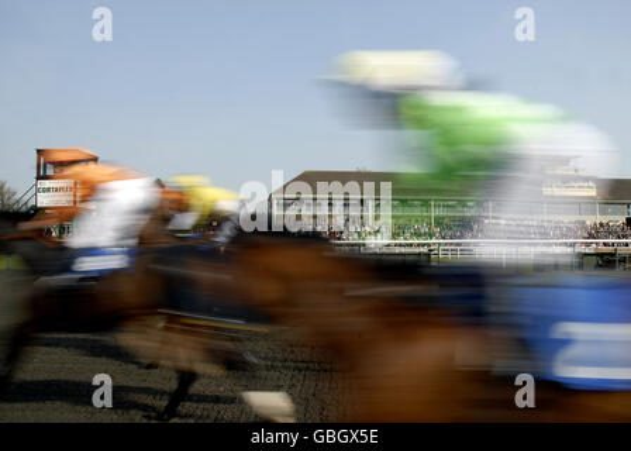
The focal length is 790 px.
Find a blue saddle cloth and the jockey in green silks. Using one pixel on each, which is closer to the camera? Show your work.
Blue saddle cloth: pixel (99, 261), depth: about 481.0 cm
Jockey in green silks: pixel (472, 133), depth: about 318.4 cm
Comparison: 318.4 < 481.0
Answer: jockey in green silks
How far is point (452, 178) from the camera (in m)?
3.227
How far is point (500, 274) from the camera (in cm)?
333.4
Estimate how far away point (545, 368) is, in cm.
331.6
